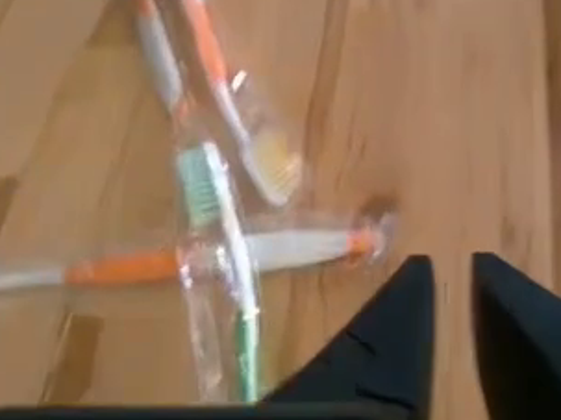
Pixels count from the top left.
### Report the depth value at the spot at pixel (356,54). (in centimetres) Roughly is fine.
around 26 cm

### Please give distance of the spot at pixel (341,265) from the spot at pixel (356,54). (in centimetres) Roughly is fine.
around 10 cm

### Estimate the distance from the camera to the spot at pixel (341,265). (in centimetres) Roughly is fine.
around 22 cm

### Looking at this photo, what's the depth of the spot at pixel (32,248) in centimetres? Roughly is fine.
around 26 cm

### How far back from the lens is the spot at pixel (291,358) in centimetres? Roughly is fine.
around 21 cm

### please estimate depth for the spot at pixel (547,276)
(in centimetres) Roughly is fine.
around 20 cm

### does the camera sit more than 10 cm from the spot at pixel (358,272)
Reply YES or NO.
YES

